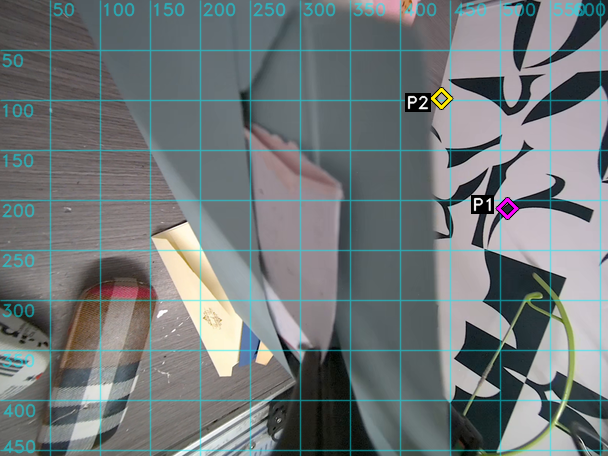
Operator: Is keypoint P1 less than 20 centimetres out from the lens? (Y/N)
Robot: N
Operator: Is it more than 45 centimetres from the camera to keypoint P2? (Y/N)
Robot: Y
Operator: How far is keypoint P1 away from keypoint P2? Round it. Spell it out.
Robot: Twenty-eight centimetres
